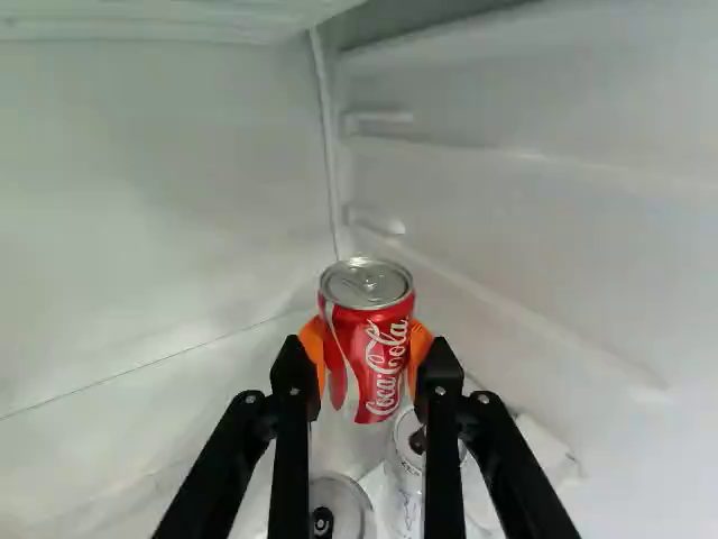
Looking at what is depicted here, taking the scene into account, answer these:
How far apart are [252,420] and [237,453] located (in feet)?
0.046

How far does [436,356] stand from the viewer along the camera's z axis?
0.465 ft

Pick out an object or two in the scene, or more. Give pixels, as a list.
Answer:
- red can [385,365]

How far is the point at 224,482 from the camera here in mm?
92

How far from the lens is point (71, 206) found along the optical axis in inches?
9.56

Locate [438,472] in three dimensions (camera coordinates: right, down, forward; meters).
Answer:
(0.024, 0.066, 0.093)

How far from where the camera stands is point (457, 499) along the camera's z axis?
85 millimetres

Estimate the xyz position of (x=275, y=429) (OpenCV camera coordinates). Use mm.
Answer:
(-41, 66, 119)

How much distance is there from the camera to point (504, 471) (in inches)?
3.80

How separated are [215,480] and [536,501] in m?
0.105

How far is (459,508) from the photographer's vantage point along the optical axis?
8.3 cm

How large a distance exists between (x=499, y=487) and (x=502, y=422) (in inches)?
0.91

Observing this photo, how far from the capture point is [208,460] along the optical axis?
0.095 m

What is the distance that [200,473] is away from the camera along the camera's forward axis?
0.091 meters
